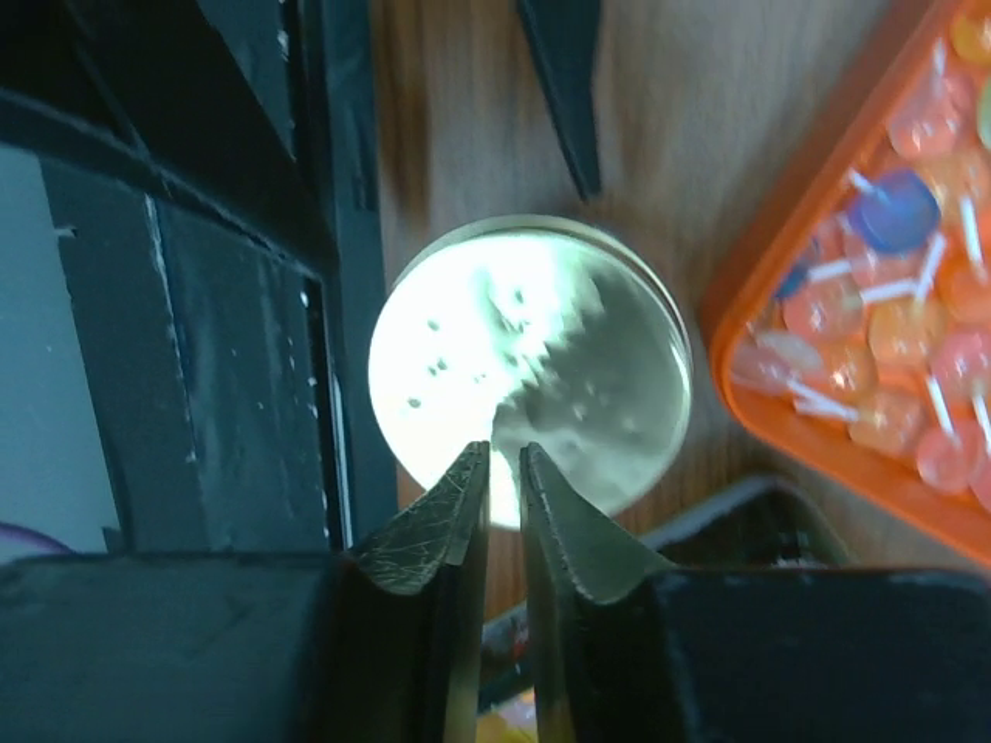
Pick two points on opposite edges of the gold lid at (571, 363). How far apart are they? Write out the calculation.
Real size ≈ 8.4 cm
Edge pixels: (370, 393), (689, 346)
Apparent size = √((689 - 370)² + (393 - 346)²) = 322 px
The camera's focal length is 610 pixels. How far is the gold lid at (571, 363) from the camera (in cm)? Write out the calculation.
Depth = focal length × real size / apparent size = 610 × 8.4 / 322 = 15.9 cm
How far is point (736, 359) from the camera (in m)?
0.196
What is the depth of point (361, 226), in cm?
23.1
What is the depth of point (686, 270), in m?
0.205
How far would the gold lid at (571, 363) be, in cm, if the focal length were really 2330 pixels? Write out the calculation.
Depth = focal length × real size / apparent size = 2330 × 8.4 / 322 = 60.8 cm
